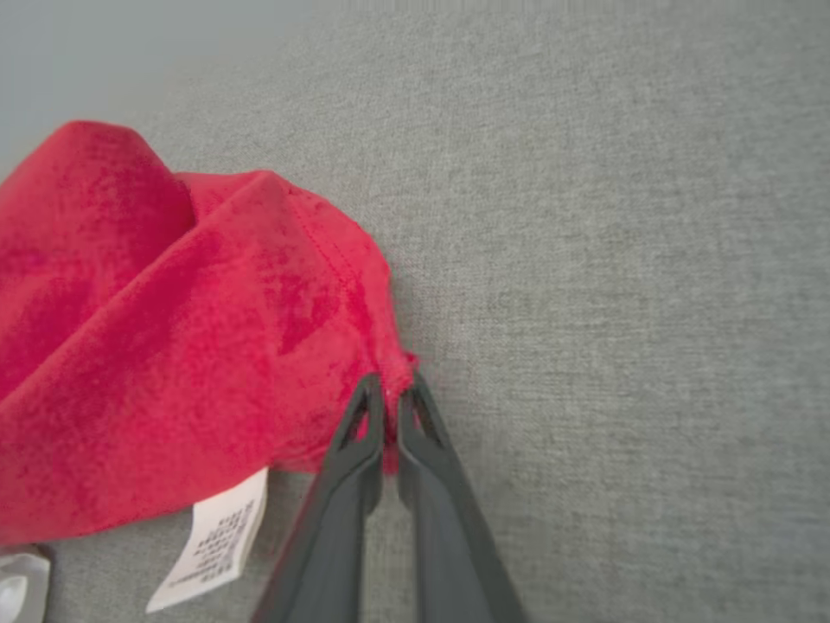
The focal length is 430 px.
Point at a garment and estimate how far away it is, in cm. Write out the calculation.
Position in the image: (132, 343)
Edges: (42, 145), (135, 519)
Size in the image = √((135 − 42)² + (519 − 145)²) = 385 px
Actual size ≈ 11.4 cm
Depth = focal length × actual size / size in the image = 430 × 11.4 / 385 = 12.7 cm
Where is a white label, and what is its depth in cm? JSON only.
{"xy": [229, 513], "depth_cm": 10.5}
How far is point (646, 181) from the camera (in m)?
0.117
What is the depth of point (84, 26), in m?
0.570
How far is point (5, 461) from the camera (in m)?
0.115
